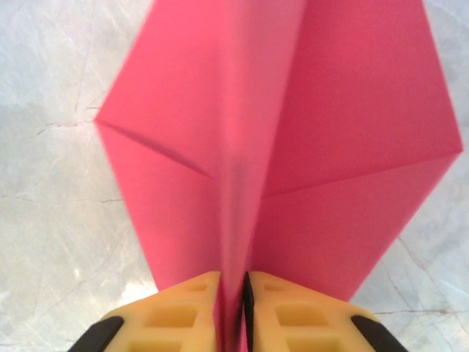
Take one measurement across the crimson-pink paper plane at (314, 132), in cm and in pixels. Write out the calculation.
Real span: about 10.6 cm
Edges: (126, 203), (445, 84)
Span in the image = sqrt((445 - 126)^2 + (203 - 84)^2) = 340 px
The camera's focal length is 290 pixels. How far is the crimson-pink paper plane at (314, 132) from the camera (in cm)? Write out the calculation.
Depth = focal length * real span / span in the image = 290 * 10.6 / 340 = 9.0 cm
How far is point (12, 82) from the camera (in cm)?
9.9
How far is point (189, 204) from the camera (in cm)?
9.5
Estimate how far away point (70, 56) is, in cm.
9.5
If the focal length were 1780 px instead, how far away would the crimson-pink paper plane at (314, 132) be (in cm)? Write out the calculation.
Depth = focal length * real span / span in the image = 1780 * 10.6 / 340 = 55.5 cm
